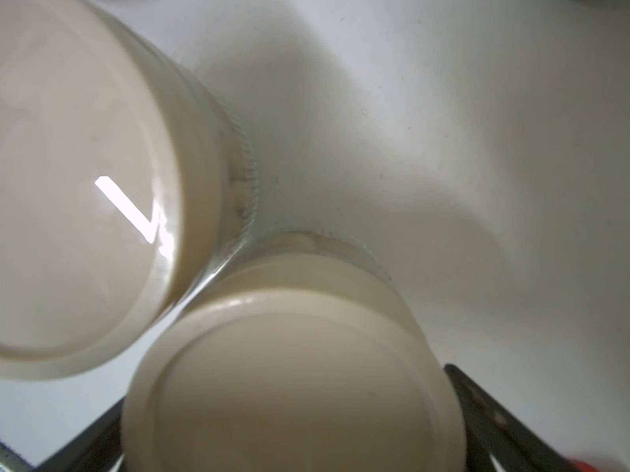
Which is further off, the point at x=9, y=409 or the point at x=138, y=405? Answer: point at x=9, y=409
Which is further off, the point at x=33, y=31 or the point at x=568, y=219? Answer: point at x=568, y=219
Which is further off, the point at x=360, y=77 or the point at x=90, y=446? Answer: point at x=360, y=77
Depth to the point at x=129, y=224, please. (Unit: m) Just the number. Answer: 0.054
In three-dimensional space, how far apart are the point at x=33, y=31 and the point at x=360, y=77? (Unit: m) Just the number. Answer: 0.100
Work out how far the point at x=568, y=219 is from the point at x=129, y=224. (Unit: m) Just the number. Answer: 0.175
